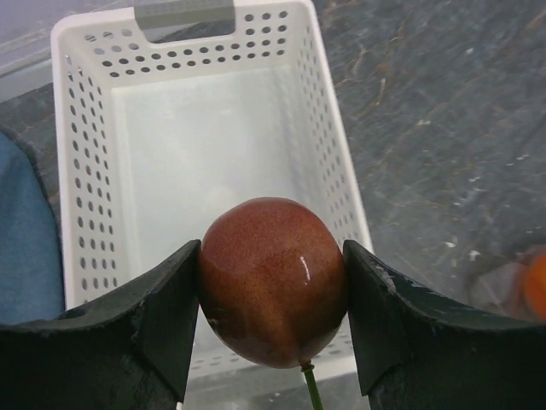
> Tell me the distance from the viewpoint to the spot at pixel x=485, y=179. (in centimetres) Tell me briefly.
Looks like 33.9 centimeters.
> Tell me the distance from the viewpoint to the spot at pixel x=202, y=394. (in centimetres) Tell me briefly.
Looks like 21.6 centimeters.
> Tell me the distance from the viewpoint to the spot at pixel x=235, y=175. (in centimetres) Tell me briefly.
Looks like 32.1 centimeters.
> Tell me the distance from the viewpoint to the spot at pixel x=229, y=291. (in centimetres) Tell me briefly.
Looks like 11.1 centimeters.
> Tell me the distance from the viewpoint to the spot at pixel x=110, y=215. (in centimetres) Tell me briefly.
Looks like 28.8 centimeters.
> Tell me the distance from the viewpoint to the spot at pixel x=269, y=61. (in centimetres) Tell me briefly.
Looks like 33.5 centimeters.
> Could you estimate how far the spot at pixel x=111, y=148 is from the camera, in centimetres? Tell me briefly.
The spot at pixel x=111, y=148 sits about 30.8 centimeters away.
